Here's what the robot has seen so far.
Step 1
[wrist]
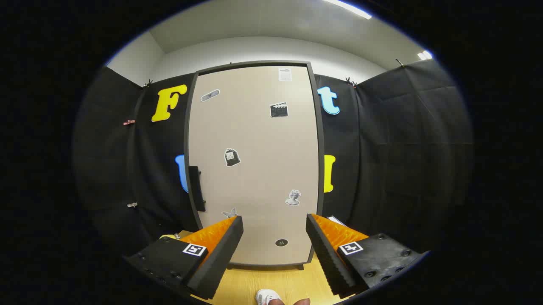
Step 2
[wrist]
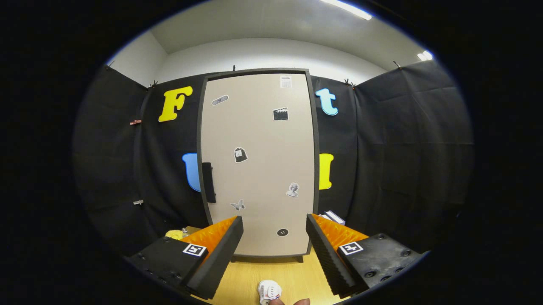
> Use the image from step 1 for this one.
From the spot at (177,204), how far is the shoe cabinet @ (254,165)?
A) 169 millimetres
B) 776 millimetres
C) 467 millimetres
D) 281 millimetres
B) 776 millimetres
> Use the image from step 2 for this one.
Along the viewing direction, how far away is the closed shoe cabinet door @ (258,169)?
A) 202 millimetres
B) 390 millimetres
B) 390 millimetres
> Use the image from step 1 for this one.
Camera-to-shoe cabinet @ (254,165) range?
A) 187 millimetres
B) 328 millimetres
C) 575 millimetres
B) 328 millimetres
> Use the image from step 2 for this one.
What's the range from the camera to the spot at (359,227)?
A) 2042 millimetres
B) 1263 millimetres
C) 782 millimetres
C) 782 millimetres
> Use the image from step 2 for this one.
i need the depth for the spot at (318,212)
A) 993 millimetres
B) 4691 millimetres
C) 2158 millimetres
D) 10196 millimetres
A) 993 millimetres
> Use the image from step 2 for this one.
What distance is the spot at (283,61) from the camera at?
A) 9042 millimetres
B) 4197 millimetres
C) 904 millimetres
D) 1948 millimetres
C) 904 millimetres
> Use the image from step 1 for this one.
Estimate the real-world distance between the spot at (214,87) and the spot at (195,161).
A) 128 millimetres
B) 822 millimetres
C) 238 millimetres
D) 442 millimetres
C) 238 millimetres
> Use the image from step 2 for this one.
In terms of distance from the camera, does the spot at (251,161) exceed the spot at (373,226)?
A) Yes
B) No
B) No
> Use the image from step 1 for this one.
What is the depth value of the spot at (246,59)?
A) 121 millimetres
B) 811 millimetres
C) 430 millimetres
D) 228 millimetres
B) 811 millimetres
